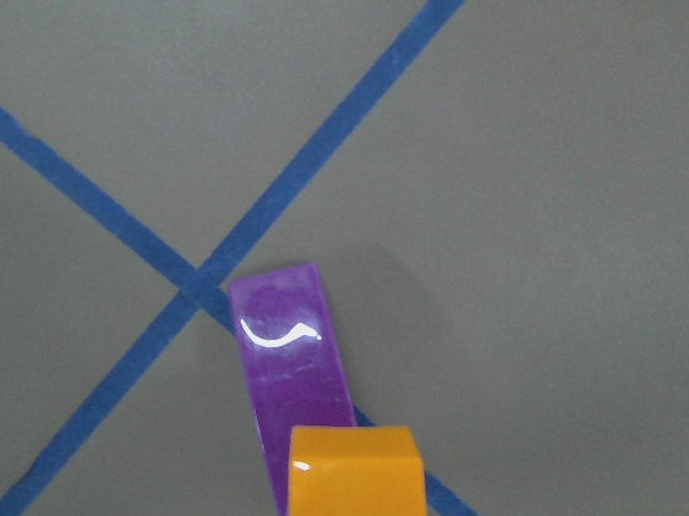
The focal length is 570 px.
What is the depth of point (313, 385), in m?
0.177
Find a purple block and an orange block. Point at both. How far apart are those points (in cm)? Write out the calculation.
Purple block: pixel (284, 333), depth ~ 18.0 cm
Orange block: pixel (357, 508), depth ~ 12.7 cm
Difference in the image plane ~ 4.0 cm
Depth difference = 18.0 - 12.7 = 5.3 cm
Distance = sqrt(difference in the image plane**2 + depth difference**2) = sqrt(4.0**2 + 5.3**2) = 6.6 cm
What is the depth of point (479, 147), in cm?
20.7
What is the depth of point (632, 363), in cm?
21.2
